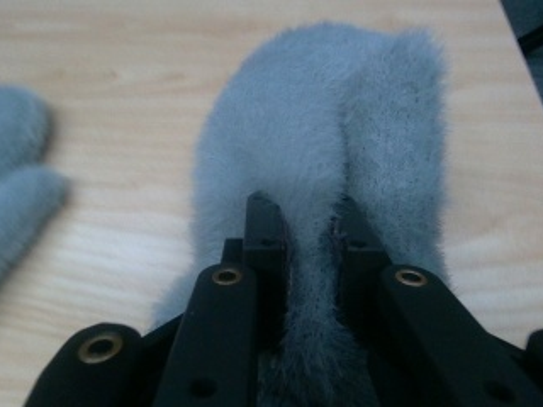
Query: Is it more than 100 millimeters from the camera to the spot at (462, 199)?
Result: Yep.
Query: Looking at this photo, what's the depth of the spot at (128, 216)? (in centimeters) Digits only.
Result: 19.1
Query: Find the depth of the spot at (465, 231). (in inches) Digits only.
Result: 7.0
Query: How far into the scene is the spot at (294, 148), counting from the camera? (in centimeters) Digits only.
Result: 10.5
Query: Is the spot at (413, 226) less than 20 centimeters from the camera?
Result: Yep.
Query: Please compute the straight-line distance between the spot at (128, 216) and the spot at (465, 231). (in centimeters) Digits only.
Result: 16.9
